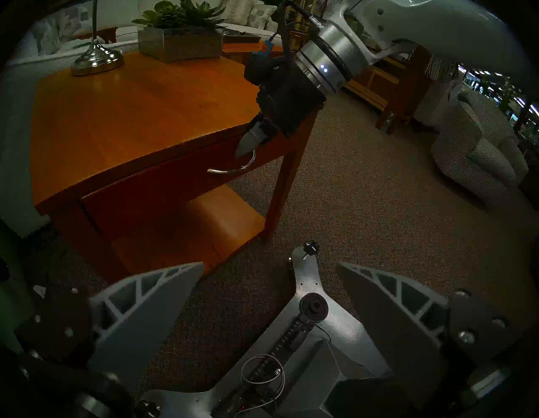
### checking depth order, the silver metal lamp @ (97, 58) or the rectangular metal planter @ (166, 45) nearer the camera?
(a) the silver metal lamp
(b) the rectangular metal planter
a

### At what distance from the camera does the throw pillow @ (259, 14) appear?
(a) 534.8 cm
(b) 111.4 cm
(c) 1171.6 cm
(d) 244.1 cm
d

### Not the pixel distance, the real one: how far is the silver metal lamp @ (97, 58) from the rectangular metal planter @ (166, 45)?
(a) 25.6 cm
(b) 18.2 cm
b

